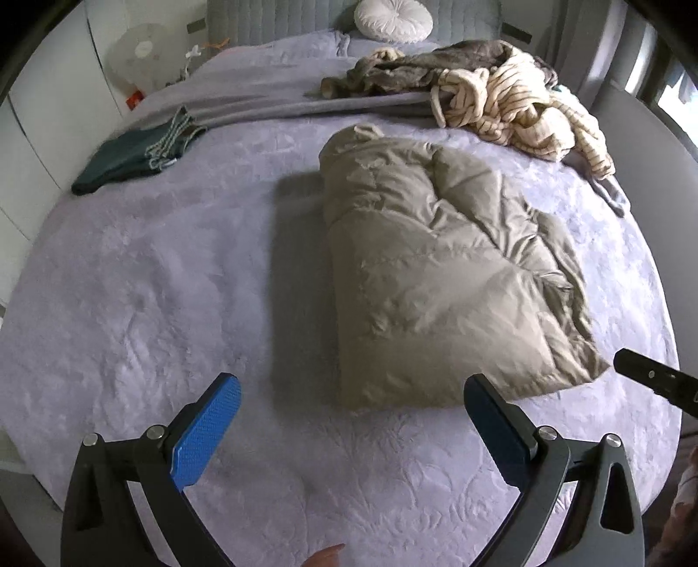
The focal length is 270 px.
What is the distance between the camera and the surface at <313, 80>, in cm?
About 60.2 cm.

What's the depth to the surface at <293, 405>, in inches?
About 10.3 in.

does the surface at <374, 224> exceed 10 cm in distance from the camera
Yes.

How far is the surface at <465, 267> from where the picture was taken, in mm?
About 224 mm.

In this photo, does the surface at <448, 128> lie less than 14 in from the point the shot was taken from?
No.

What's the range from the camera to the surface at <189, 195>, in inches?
About 15.2 in.

